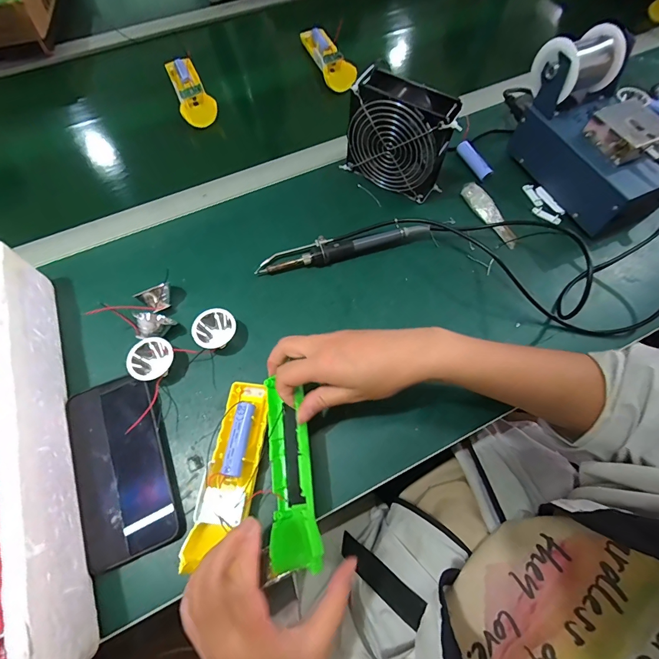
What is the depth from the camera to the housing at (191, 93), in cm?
57.0
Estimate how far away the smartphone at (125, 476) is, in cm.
34.6
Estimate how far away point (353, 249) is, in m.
0.434
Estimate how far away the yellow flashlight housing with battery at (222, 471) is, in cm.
33.3
